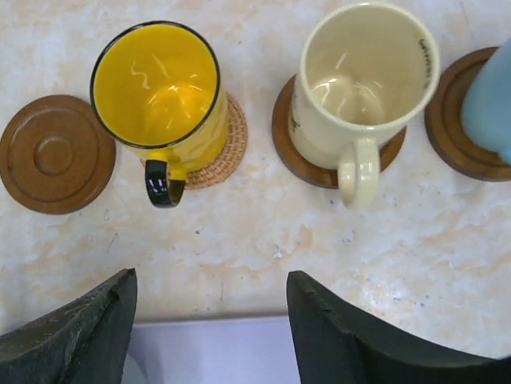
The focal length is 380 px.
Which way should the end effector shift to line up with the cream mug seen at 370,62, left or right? right
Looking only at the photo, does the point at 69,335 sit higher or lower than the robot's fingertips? Lower.
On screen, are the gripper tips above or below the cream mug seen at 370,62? Below.
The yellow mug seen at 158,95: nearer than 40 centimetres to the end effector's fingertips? Yes.
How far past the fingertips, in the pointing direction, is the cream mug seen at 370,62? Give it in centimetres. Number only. 18.7
